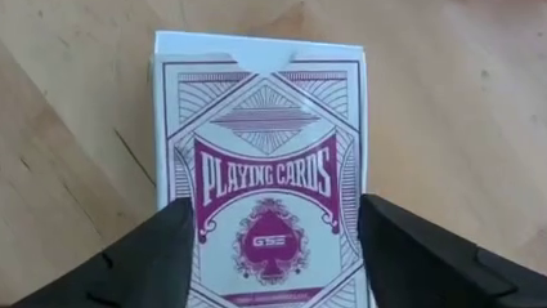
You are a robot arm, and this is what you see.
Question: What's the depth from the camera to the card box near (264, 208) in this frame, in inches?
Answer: That's 5.0 inches.

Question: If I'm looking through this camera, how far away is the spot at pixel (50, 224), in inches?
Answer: That's 5.2 inches.

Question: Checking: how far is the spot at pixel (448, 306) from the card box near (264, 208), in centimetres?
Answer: Around 6.5 centimetres.

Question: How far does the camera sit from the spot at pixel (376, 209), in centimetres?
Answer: Roughly 9.7 centimetres.

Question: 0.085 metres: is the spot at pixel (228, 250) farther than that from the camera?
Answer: Yes.

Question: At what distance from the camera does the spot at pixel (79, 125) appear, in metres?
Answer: It's 0.135 metres away.

